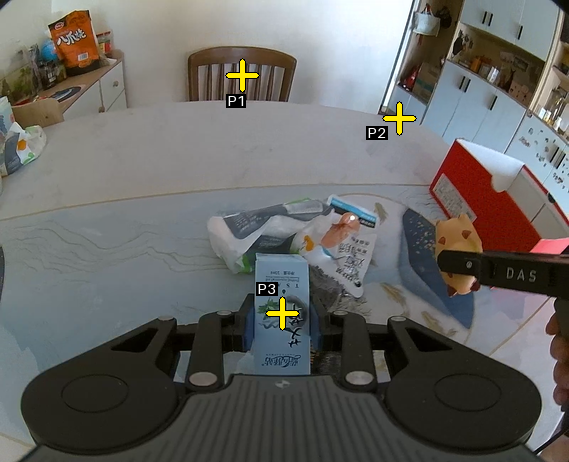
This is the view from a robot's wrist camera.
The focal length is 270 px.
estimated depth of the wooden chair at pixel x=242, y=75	99.9 centimetres
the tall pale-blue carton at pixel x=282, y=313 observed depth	12.9 centimetres
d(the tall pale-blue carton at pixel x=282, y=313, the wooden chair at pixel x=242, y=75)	116.0 centimetres
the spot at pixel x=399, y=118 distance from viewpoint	262.1 centimetres
